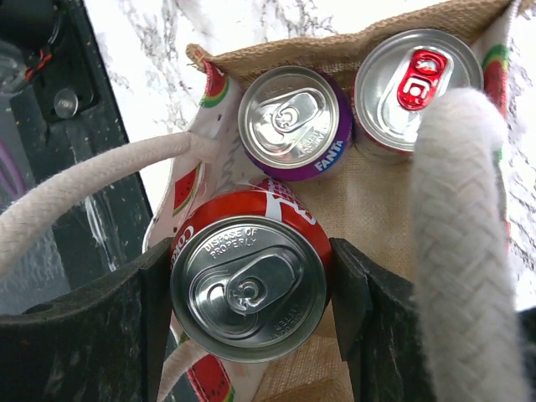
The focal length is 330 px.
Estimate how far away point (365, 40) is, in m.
0.15
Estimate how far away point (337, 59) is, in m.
0.16
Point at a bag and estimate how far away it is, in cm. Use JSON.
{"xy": [360, 208], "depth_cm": 24.5}
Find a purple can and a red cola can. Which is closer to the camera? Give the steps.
Purple can: pixel (295, 112), depth ~ 16.5 cm
Red cola can: pixel (252, 257), depth ~ 11.2 cm
Compare the depths: 11.2 < 16.5
Closer to the camera: red cola can
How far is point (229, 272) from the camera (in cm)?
11.2
